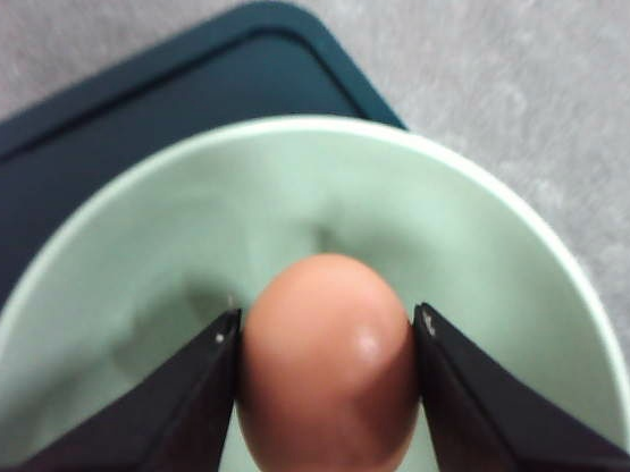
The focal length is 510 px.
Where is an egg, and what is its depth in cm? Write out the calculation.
Pixel: (329, 389)
Endpoints: (241, 363), (414, 363)
Apparent size = 414 - 241 = 173 px
True size ≈ 3.8 cm
Depth = focal length × true size / apparent size = 510 × 3.8 / 173 = 11.2 cm
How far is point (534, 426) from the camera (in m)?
0.077
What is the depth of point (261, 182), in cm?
13.6
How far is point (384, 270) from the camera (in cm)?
16.0
